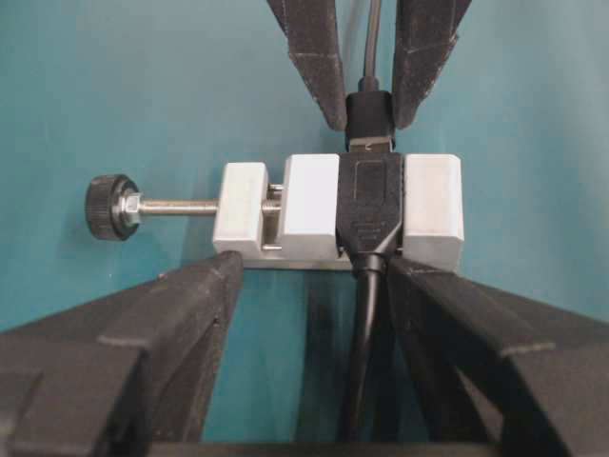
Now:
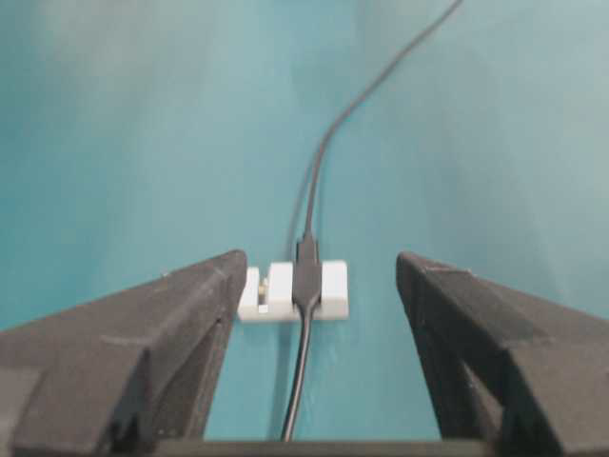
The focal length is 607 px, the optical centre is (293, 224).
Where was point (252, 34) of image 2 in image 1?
out of view
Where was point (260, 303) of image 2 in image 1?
[267, 239]
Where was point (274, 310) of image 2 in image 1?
[296, 254]
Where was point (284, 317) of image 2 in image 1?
[316, 266]
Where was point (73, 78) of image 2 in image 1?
out of view
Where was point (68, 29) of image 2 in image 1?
out of view
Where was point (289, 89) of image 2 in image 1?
out of view
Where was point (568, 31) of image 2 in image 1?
out of view
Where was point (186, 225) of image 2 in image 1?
[134, 71]
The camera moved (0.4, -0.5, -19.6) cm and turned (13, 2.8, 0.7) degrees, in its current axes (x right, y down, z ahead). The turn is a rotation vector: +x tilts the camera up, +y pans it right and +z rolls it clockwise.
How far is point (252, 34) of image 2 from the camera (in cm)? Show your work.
In image 1: out of view, so can't triangulate
Depth by eye ≈ 58.7 cm
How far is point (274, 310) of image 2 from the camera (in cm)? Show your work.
In image 1: (296, 254)
Lens distortion: small
With the camera's turn undone = (296, 254) rotated by (-13, -2.8, -0.7) degrees = (267, 396)
Disparity in y = 396 - 310 = 86 px
Pixels from centre = 396 - 224 = 172 px
Depth = (focal length * move down - pixels from centre * move ahead) / disparity = (607 * (-0.5) - 172 * (-19.6)) / 86 = (-303.5 - (-3371.2)) / 86 = 3067.7 / 86 = 35.7 cm
